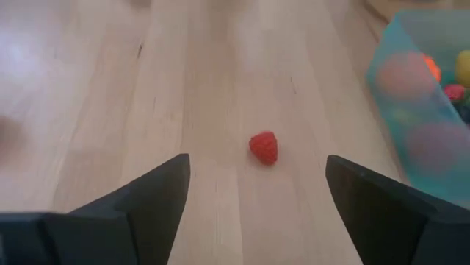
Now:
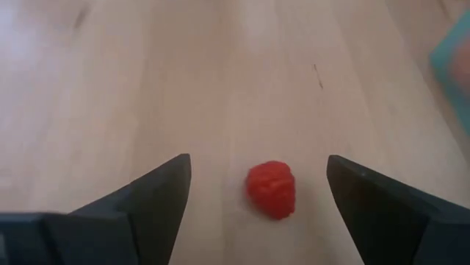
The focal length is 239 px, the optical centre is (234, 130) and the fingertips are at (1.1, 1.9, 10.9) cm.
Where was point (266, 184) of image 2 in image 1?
[261, 142]
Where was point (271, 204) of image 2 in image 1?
[264, 153]
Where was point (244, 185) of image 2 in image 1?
[248, 146]
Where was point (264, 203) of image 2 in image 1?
[260, 153]
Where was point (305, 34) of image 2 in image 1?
[285, 57]
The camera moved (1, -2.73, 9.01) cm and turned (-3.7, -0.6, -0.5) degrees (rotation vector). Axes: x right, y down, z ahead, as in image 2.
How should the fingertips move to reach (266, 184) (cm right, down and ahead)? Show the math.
In image 1: (261, 142)
Lens distortion: small
Corrected for the turn = (261, 142) rotated by (3.7, 0.6, 0.5) degrees = (263, 127)
Disparity in y = 127 − 184 = -57 px
Pixels from centre = 127 − 130 = -3 px
Depth = (focal length × move down − pixels from centre × move ahead) ÷ disparity = (239 × (-2.73) − (-3) × 9.01) ÷ (-57) = (-652.47 − (-27.03)) ÷ (-57) = -625.44 ÷ (-57) = 11.0 cm
Right of the camera = (x − centre x) × depth ÷ focal length = (266 − 234) × 11.0 ÷ 239 = 1.5 cm
Down from the camera = (y − centre y) × depth ÷ focal length = (184 − 130) × 11.0 ÷ 239 = 2.5 cm
From the fingertips = (right, down, depth) − fingertips = (1.5, 2.5, 11.0) − (1.1, 1.9, 10.9) = (0.4, 0.6, 0.1) cm
Would the fingertips close on that exact spot? yes
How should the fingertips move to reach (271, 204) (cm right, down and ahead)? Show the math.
In image 1: (264, 153)
Lens distortion: small
Corrected for the turn = (264, 153) rotated by (3.7, 0.6, 0.5) degrees = (266, 138)
Disparity in y = 138 − 204 = -66 px
Pixels from centre = 138 − 130 = 8 px
Depth = (focal length × move down − pixels from centre × move ahead) ÷ disparity = (239 × (-2.73) − 8 × 9.01) ÷ (-66) = (-652.47 − 72.08) ÷ (-66) = -724.55 ÷ (-66) = 11.0 cm
Right of the camera = (x − centre x) × depth ÷ focal length = (271 − 234) × 11.0 ÷ 239 = 1.7 cm
Down from the camera = (y − centre y) × depth ÷ focal length = (204 − 130) × 11.0 ÷ 239 = 3.4 cm
From the fingertips = (right, down, depth) − fingertips = (1.7, 3.4, 11.0) − (1.1, 1.9, 10.9) = (0.6, 1.5, 0.1) cm
Would the fingertips close on that exact spot? maybe
